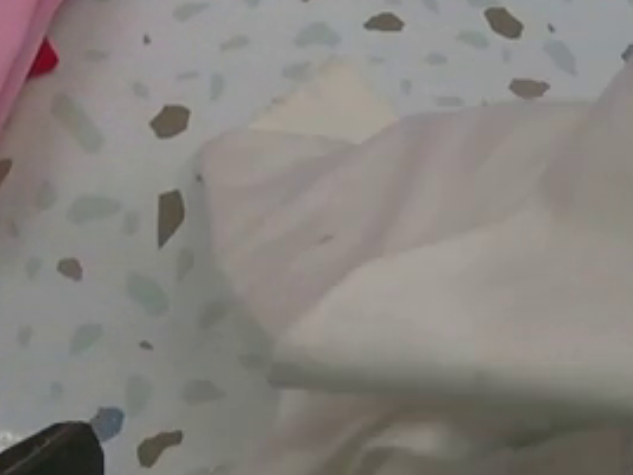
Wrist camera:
Looking at point (138, 46) and point (235, 402), the camera sits closer to point (235, 402).
A string stretched from point (76, 436) to point (235, 402) would measure 231 mm.
Compared with point (412, 358), point (568, 5) is farther from the lens by 332 mm.
Given point (610, 360) and point (17, 339), the farther one from the lens is point (17, 339).
The direct distance between point (138, 46) and point (17, 339) works out to 142 mm.
